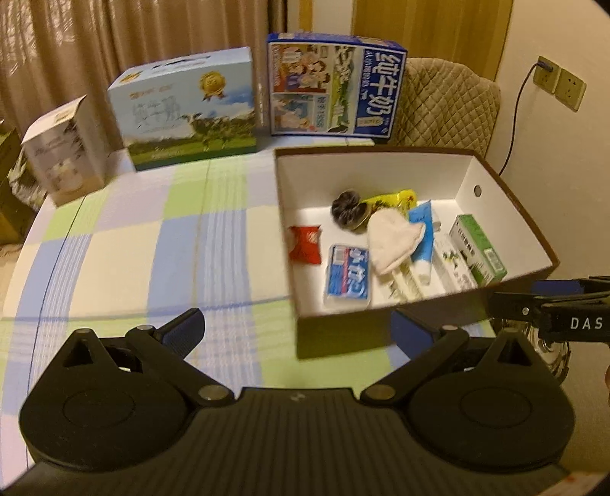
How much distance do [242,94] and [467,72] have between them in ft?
1.962

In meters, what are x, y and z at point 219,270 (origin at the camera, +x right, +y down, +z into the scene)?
(-0.110, 0.039, 0.384)

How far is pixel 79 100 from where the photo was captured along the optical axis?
393 millimetres

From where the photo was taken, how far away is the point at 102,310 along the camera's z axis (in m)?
0.330

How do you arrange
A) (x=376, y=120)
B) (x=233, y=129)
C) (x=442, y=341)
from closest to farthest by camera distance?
1. (x=442, y=341)
2. (x=233, y=129)
3. (x=376, y=120)

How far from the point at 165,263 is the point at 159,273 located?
0.064 ft

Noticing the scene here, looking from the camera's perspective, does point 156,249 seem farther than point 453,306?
Yes

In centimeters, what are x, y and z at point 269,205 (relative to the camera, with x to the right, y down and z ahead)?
(-4.8, -6.2, 47.0)

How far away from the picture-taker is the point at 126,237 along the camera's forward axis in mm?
416

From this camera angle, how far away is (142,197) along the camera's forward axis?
48.0cm

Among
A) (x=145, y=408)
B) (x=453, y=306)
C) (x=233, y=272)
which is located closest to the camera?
(x=145, y=408)

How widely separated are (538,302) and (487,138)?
2.642ft

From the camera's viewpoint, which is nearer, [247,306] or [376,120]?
[247,306]

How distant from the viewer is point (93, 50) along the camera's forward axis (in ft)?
2.855

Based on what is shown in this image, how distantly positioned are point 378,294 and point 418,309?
0.408 feet

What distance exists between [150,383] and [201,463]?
0.028m

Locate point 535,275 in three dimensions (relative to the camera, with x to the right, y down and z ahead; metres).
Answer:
(0.277, 0.039, 0.243)

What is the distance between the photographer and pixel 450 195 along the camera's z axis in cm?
47.6

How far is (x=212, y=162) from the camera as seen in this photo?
1.799 feet

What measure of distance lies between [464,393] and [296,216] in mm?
405

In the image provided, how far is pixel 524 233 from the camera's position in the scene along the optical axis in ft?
1.024

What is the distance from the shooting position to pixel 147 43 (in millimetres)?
993

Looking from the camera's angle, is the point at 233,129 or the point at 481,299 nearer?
the point at 481,299
